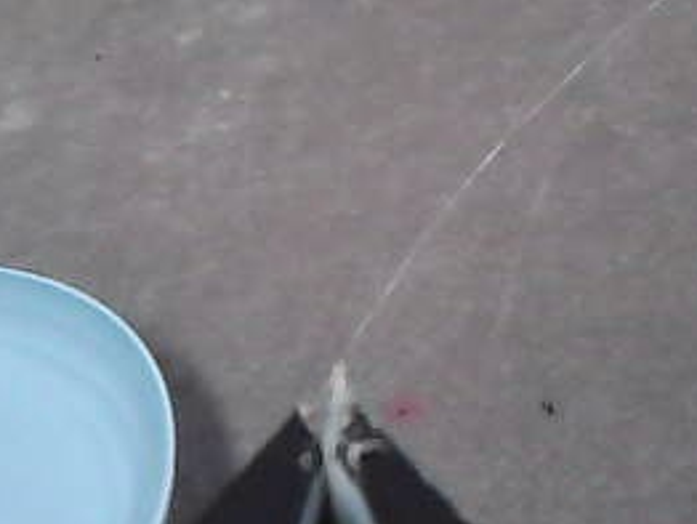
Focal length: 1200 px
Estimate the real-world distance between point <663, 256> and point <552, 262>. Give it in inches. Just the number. 1.3
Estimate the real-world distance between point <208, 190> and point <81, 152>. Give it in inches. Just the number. 2.5
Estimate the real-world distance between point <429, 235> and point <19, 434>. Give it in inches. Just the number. 5.4
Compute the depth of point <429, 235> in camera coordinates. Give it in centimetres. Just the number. 37.6
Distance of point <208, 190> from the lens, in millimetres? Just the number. 416
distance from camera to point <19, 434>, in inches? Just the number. 12.5
